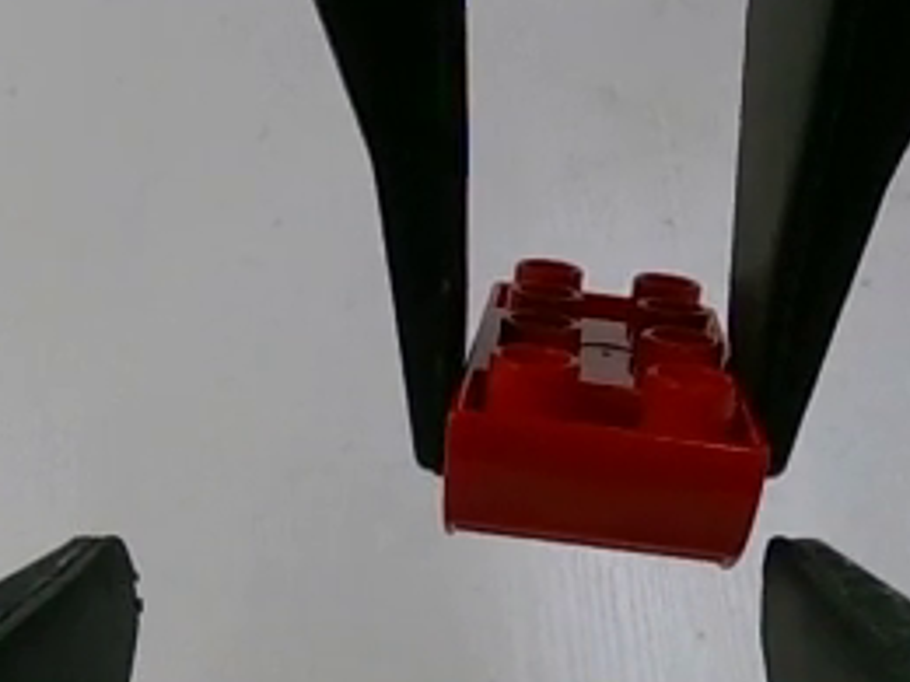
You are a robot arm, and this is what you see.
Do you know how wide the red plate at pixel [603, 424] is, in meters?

approximately 0.031 meters

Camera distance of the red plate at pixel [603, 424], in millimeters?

approximately 141 millimeters

